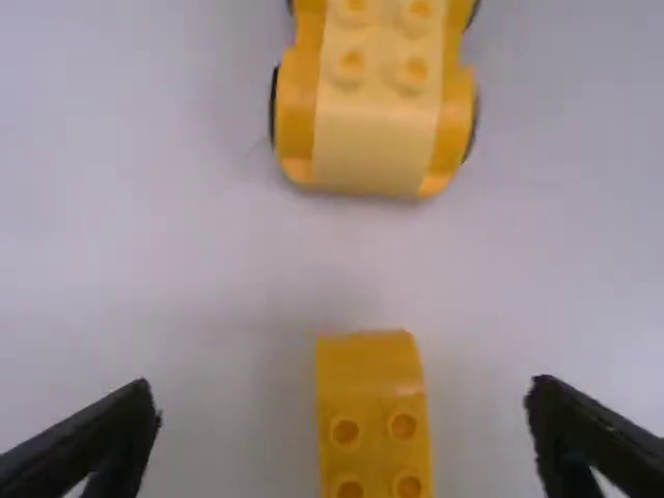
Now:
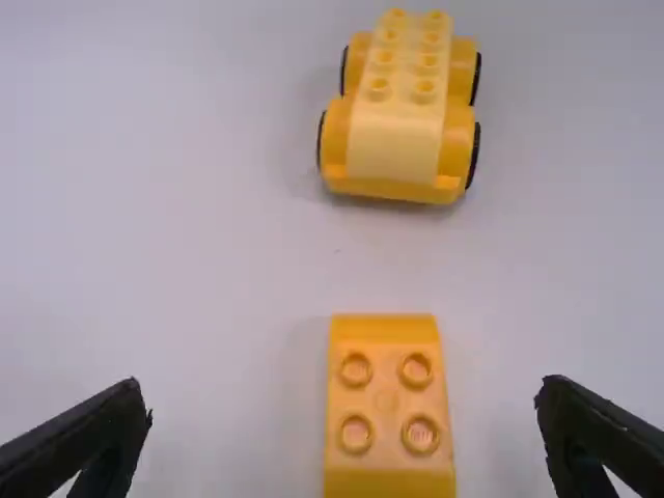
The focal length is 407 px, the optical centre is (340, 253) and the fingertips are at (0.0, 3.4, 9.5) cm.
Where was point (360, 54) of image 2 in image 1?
out of view
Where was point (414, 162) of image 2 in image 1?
[399, 168]
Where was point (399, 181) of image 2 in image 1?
[379, 182]
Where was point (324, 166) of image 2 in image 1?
[281, 156]
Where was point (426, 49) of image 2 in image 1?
out of view
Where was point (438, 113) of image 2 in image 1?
[432, 103]
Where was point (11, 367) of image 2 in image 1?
out of view
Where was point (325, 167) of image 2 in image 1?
[283, 159]
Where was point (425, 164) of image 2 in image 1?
[413, 169]
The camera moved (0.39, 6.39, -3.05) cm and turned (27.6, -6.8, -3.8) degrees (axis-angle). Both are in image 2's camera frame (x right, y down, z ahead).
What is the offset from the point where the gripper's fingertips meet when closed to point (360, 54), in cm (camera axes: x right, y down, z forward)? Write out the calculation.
Same point in image 1: out of view, so can't triangulate
Estimated depth: about 17.2 cm
Right of the camera = (x - centre x) * depth / focal length = (360 - 340) * 17.2 / 407 = 0.8 cm
Down from the camera = (y - centre y) * depth / focal length = (54 - 253) * 17.2 / 407 = -8.4 cm
Offset = (right, down, depth) - fingertips = (0.8, -8.4, 17.2) - (0.0, 3.4, 9.5) = (0.8, -11.8, 7.7) cm
Between the fingers? no
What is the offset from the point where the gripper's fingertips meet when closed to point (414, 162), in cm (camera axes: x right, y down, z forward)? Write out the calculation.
Same point in image 1: (399, 168)
Lens distortion: small
With the camera's turn undone = (399, 168) rotated by (-27.6, 6.8, 3.8) degrees = (451, 375)
Shift in y = 375 - 162 = 213 px
Pixels from centre = 375 - 253 = 122 px
Depth = (focal length * move down - pixels from centre * move ahead) / shift = (407 * 6.39 - 122 * (-3.05)) / 213 = (2600.73 - (-372.1)) / 213 = 2972.83 / 213 = 14.0 cm
Right of the camera = (x - centre x) * depth / focal length = (414 - 340) * 14.0 / 407 = 2.5 cm
Down from the camera = (y - centre y) * depth / focal length = (162 - 253) * 14.0 / 407 = -3.1 cm
Offset = (right, down, depth) - fingertips = (2.5, -3.1, 14.0) - (0.0, 3.4, 9.5) = (2.5, -6.5, 4.5) cm
Between the fingers? no
